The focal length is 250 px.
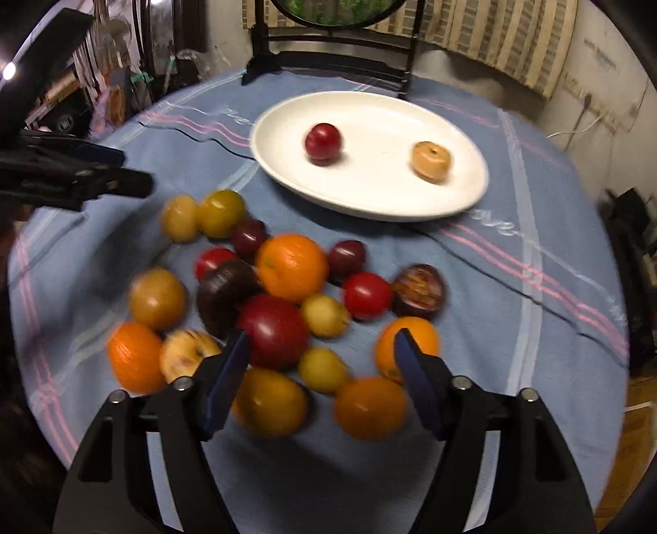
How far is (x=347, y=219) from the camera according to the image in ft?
0.673

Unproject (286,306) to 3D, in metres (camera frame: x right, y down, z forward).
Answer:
(-0.021, 0.020, 0.131)

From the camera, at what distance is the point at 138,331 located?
0.380ft

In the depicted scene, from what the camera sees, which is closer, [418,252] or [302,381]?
[302,381]

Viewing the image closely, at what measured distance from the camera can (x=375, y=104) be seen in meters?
0.299

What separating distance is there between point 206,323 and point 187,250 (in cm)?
8.2

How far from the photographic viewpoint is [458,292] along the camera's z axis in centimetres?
17.0

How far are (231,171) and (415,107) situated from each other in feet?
0.856

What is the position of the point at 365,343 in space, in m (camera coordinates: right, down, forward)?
(0.025, 0.046, 0.150)

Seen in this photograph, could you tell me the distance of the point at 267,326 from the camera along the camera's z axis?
0.394ft

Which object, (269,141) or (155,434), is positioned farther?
(269,141)

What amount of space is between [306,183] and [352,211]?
6.7 centimetres

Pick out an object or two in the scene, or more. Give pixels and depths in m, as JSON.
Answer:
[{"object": "white oval plate", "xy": [460, 206], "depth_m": 0.179}, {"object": "red plum", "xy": [323, 142], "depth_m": 0.214}, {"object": "tan fruit", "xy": [431, 159], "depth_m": 0.215}]

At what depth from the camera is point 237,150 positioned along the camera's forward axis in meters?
0.260

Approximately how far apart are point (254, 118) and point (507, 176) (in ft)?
1.176

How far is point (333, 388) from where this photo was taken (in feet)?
0.400

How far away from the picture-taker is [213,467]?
0.329 ft

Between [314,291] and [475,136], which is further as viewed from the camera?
[475,136]
